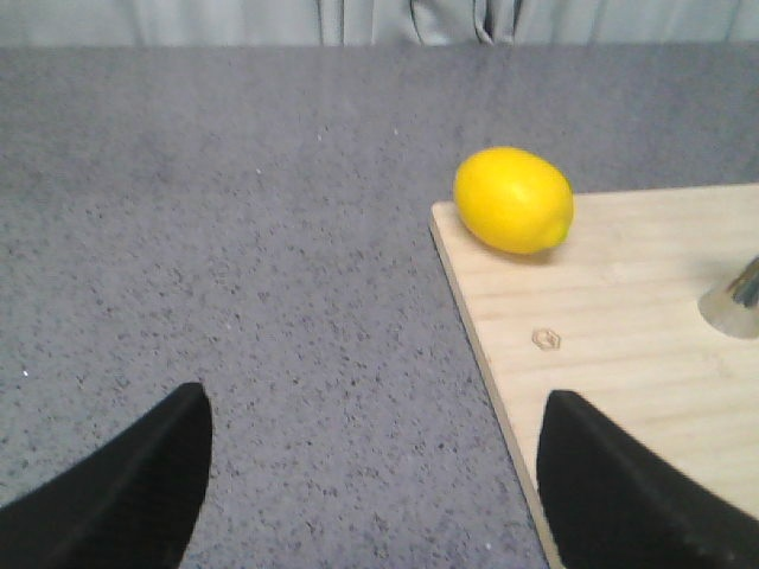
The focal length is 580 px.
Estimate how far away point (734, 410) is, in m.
0.320
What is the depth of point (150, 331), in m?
0.359
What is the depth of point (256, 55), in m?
0.644
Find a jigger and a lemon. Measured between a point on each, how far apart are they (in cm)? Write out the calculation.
Jigger: at (728, 307), depth: about 35.8 cm
Lemon: at (512, 196), depth: about 36.4 cm
Difference in the image plane: about 14.6 cm
Depth difference = 36.4 - 35.8 = 0.6 cm
Straight-line distance = sqrt(difference in the image plane^2 + depth difference^2) = sqrt(14.6^2 + 0.6^2) = 14.6 cm
